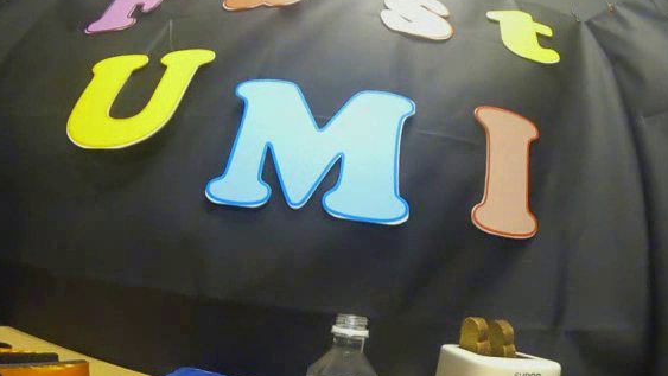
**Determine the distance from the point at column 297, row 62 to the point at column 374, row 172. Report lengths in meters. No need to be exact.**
Close to 0.33 m.

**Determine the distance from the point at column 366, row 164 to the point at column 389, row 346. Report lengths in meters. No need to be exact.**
Close to 0.35 m.

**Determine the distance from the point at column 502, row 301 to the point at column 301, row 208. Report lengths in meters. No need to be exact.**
Close to 0.39 m.

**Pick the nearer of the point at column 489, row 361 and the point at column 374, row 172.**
The point at column 489, row 361, by the look of it.

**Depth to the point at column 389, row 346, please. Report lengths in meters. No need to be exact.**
Looks like 0.54 m.

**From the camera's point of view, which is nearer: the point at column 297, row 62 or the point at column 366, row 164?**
The point at column 366, row 164, by the look of it.

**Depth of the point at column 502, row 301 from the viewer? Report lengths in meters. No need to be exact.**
It's 0.57 m away.

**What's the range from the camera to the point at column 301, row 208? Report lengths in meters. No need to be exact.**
Looks like 0.62 m.

